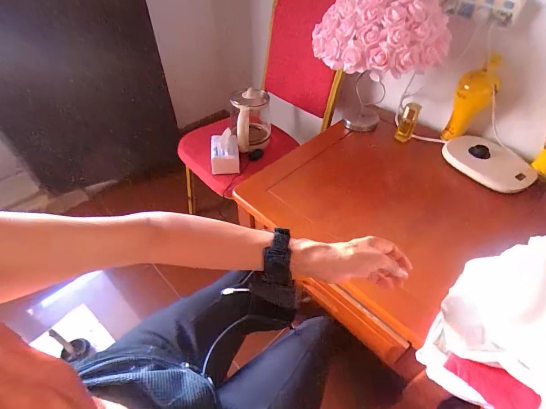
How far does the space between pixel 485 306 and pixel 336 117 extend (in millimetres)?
941

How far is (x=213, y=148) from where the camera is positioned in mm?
992

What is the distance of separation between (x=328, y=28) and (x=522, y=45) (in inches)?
20.53

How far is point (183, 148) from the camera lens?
1.053 m

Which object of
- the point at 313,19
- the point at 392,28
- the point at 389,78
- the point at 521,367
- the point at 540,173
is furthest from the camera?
the point at 313,19

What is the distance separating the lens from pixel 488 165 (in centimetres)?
82.4

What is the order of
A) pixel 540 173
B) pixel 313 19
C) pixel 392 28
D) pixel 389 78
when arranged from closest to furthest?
pixel 392 28, pixel 540 173, pixel 389 78, pixel 313 19

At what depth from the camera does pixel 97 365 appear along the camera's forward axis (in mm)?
435

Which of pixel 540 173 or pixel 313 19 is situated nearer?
pixel 540 173

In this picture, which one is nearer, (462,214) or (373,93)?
(462,214)

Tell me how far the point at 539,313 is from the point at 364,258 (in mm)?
224

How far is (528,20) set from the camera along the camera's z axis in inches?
30.19

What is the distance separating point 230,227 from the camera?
415 mm

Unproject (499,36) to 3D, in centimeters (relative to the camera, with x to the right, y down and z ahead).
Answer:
(59.2, -43.8, 79.7)

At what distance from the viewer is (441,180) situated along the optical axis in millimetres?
865

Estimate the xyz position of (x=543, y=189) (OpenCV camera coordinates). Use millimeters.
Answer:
(700, -39, 792)

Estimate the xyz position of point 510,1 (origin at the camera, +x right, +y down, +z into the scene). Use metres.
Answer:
(0.577, -0.493, 0.743)

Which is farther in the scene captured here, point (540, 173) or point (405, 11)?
point (540, 173)

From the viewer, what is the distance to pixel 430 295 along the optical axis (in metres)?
0.813

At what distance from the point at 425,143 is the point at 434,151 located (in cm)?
3.6

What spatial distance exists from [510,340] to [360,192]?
1.971 ft

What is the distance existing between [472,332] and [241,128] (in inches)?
33.64

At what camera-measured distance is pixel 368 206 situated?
95.6cm
